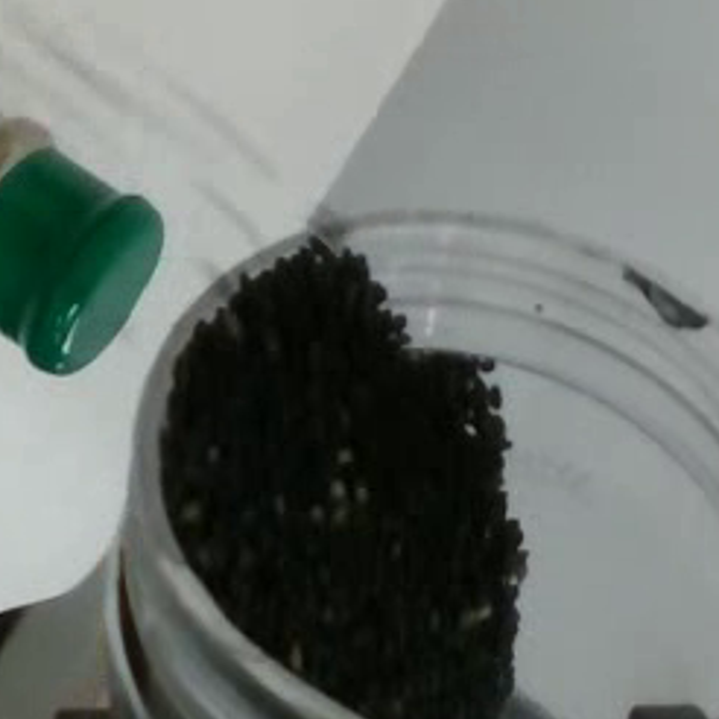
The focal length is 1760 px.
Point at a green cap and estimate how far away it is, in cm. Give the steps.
Location: (59, 249)
Edge pixels: (13, 337), (99, 181)
Size in pixels = √((99 - 13)² + (337 - 181)²) = 178 px
True size ≈ 3.1 cm
Depth = focal length × true size / size in pixels = 1760 × 3.1 / 178 = 30.7 cm
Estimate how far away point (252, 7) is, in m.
0.559
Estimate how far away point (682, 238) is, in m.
0.812
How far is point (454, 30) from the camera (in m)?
0.831
